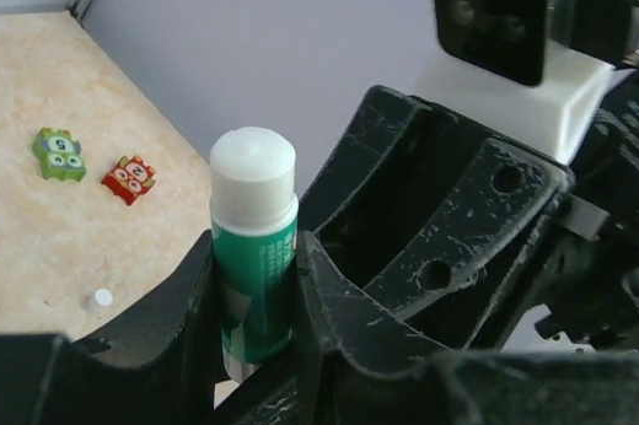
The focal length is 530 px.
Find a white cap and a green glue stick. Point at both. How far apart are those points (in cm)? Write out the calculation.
White cap: at (251, 154), depth ≈ 10.8 cm
Green glue stick: at (254, 203), depth ≈ 10.8 cm
Gap in the image plane ≈ 1.0 cm
Depth gap = 10.8 - 10.8 = 0.0 cm
Straight-line distance = √(gap in the image plane² + depth gap²) = √(1.0² + 0.0²) = 1.0 cm
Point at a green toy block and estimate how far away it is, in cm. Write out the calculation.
Location: (55, 148)
Edges: (33, 152), (81, 156)
Size in pixels = √((81 - 33)² + (156 - 152)²) = 48 px
True size ≈ 5.5 cm
Distance from the camera = focal length · true size / size in pixels = 530 · 5.5 / 48 = 60.7 cm
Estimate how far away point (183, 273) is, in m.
0.114
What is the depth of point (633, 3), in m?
0.137
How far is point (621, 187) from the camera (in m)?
0.196
